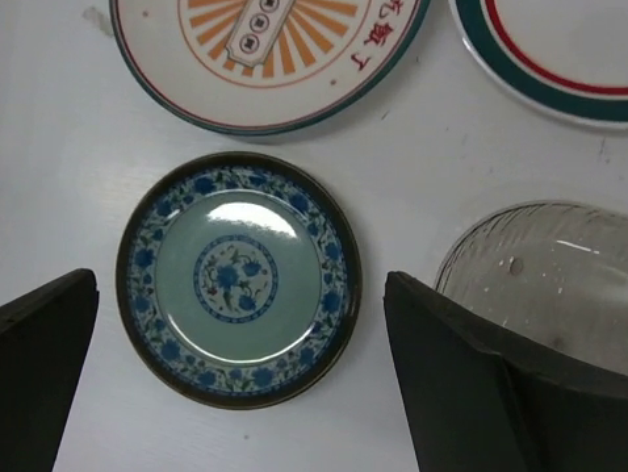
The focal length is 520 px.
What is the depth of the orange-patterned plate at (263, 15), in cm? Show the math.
Actual size ≈ 19.0 cm
Opposite edges: (112, 19), (422, 19)
Apparent size = 422 − 112 = 310 px
Distance from the camera = focal length × actual size ÷ apparent size = 520 × 19.0 ÷ 310 = 31.9 cm
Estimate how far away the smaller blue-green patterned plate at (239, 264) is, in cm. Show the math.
Actual size ≈ 15.0 cm
Opposite edges: (238, 153), (238, 408)
Apparent size = 408 − 153 = 255 px
Distance from the camera = focal length × actual size ÷ apparent size = 520 × 15.0 ÷ 255 = 30.6 cm
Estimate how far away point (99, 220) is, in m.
0.347
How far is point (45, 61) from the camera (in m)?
0.365
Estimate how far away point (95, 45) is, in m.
0.355
